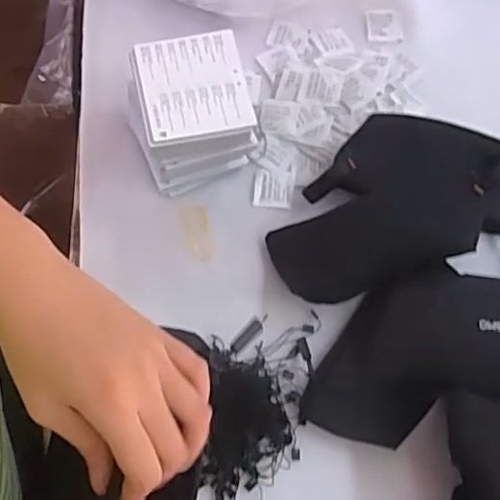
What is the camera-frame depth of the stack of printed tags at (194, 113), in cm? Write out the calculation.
Edges: (152, 41), (192, 191)
True size across the line of sight ≈ 14.7 cm
Size in pixels = √((192 - 152)² + (191 - 41)²) = 155 px
Focal length ≈ 610 px
Depth = focal length · true size / size in pixels = 610 · 14.7 / 155 = 57.9 cm
